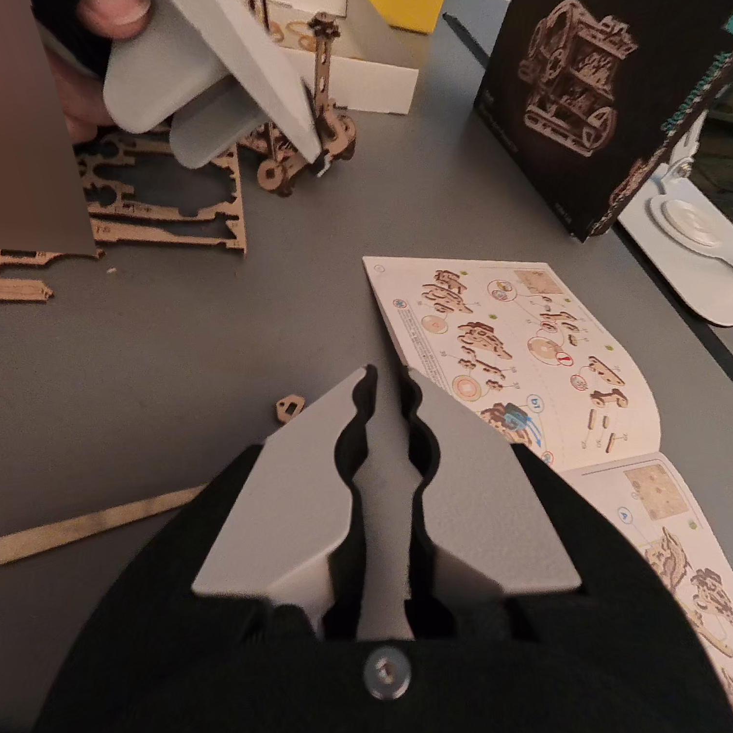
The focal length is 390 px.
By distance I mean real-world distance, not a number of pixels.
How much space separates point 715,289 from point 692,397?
0.461 feet

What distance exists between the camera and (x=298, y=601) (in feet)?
0.210

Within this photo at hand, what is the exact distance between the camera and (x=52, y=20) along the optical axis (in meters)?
0.141

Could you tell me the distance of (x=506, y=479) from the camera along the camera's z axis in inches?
3.17

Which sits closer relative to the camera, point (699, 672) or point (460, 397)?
point (699, 672)

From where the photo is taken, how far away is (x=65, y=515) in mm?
137

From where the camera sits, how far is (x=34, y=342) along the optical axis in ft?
0.564

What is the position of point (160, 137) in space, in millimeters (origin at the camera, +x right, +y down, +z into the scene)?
(-124, -138, 264)

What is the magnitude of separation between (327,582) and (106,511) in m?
0.110

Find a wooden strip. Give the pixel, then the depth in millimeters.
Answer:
(94, 522), 136 millimeters

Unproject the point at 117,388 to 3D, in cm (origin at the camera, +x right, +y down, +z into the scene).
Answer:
(-10.0, 1.0, 16.8)

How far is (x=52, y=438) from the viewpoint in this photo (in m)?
0.151

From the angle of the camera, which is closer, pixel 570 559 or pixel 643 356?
pixel 570 559

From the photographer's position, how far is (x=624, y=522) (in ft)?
0.570

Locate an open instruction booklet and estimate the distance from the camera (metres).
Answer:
(523,363), 0.204 metres

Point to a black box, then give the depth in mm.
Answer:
(583, 75), 290 mm

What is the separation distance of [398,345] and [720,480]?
7.96 inches

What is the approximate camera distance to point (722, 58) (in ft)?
0.698

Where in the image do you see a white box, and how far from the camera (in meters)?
(371, 80), 0.334 meters

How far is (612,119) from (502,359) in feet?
0.668

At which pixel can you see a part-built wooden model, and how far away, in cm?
[326, 136], 14.3 cm

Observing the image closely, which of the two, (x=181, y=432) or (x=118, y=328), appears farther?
(x=118, y=328)
